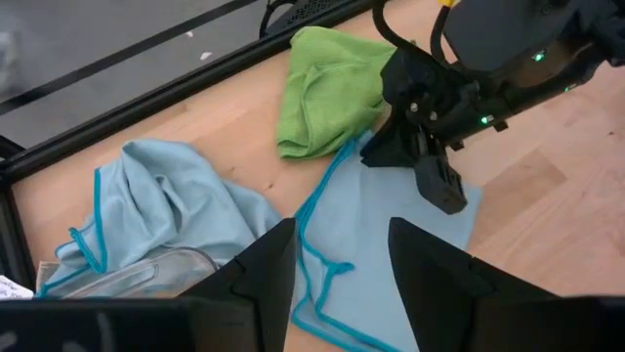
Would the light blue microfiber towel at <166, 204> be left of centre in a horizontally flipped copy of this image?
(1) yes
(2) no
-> 2
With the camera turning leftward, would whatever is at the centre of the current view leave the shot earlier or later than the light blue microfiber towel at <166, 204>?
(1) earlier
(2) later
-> 1
